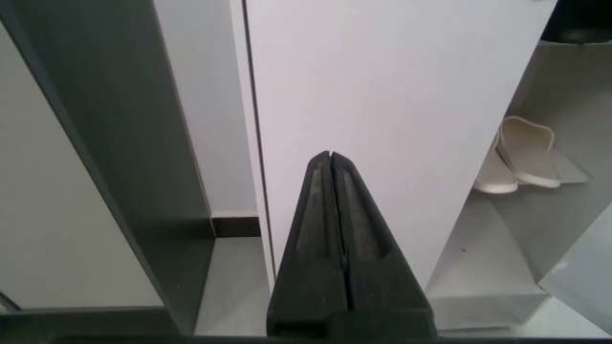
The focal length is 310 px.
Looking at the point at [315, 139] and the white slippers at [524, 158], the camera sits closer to the point at [315, 139].
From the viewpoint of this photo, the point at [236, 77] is 22.5 inches away.
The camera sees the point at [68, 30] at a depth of 12.2 inches.
